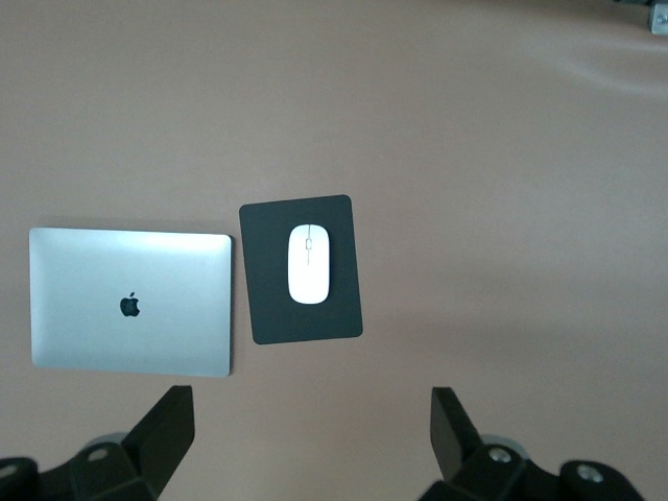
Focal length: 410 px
### Would it be a mistake to say the silver laptop is smaller than the mouse?
Yes.

### In a smallest-to-largest lineup, would putting the silver laptop before the mouse be a mistake?
Yes.

### Nudge the silver laptop a little rightward in the picture: are the mouse and the silver laptop then closer together or further apart?
Closer together.

### Viewing this image upside down (turned, not mirrored), which side of the silver laptop is the mouse on, left or right?
Left.

